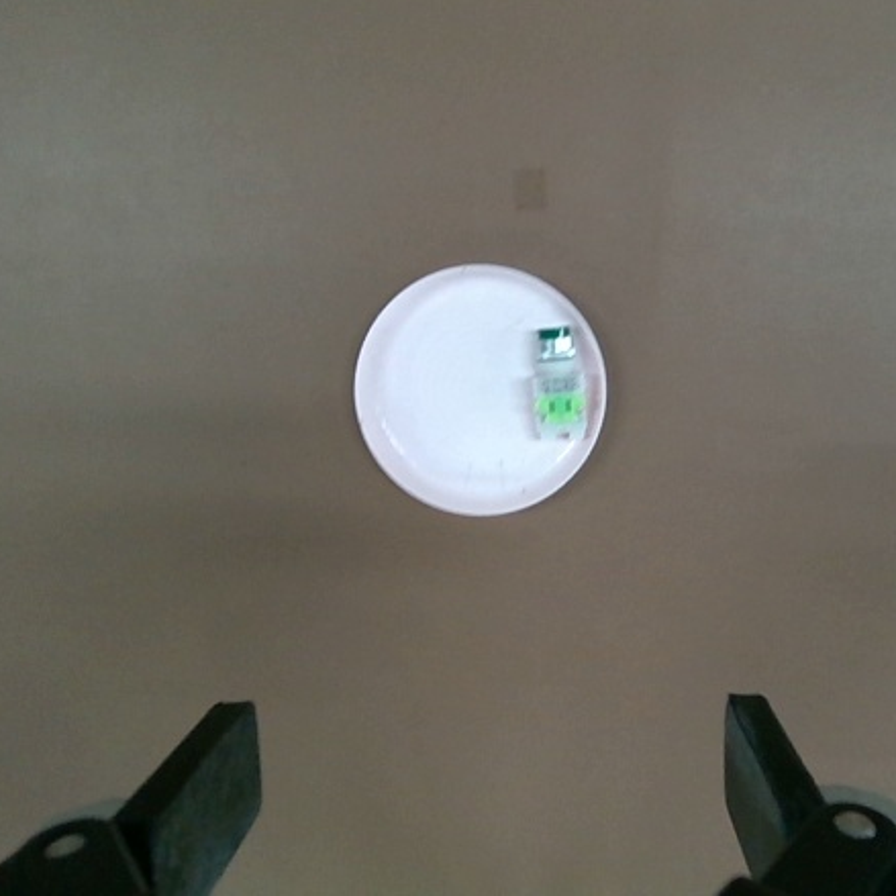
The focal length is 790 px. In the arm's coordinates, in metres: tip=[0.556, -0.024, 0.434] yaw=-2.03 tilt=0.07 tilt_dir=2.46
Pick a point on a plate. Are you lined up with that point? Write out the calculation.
Plate: at (448, 356)
Spot straight below the gripper: (542, 412)
Offset right in the picture ≈ -0.070 m
Offset up in the picture ≈ 0.040 m
Picture right, in the arm's axes = (cos(yaw), sin(yaw)) = (cos(-2.03), sin(-2.03)) = (-0.443, -0.896)
Picture up, in the arm's axes = (-sin(yaw), cos(yaw)) = (0.896, -0.443)
Move = offset right × picture right + offset up × picture up = -0.070 × (-0.443, -0.896) + 0.040 × (0.896, -0.443) = (0.067, 0.045) m
New position = tip + move = (0.556, -0.024) + (0.067, 0.045) = (0.623, 0.021) m
Distance to move = √(0.067² + 0.045²) = 0.081 m
Lined up (within 0.02 m)? 0.081 ≥ 0.02, so no
